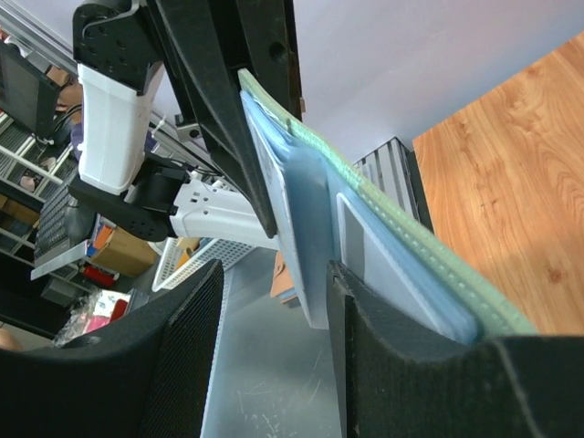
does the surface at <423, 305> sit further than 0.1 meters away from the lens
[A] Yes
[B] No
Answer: B
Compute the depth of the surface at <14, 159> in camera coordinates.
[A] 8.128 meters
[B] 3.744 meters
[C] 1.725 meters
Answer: B
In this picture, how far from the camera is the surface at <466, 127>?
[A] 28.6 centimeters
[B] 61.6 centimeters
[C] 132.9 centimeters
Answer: B
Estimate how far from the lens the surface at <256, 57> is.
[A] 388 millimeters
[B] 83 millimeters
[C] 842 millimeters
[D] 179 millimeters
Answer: D
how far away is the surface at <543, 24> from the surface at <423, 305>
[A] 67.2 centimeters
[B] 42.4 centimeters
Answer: A
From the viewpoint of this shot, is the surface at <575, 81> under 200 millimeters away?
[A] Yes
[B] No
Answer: B
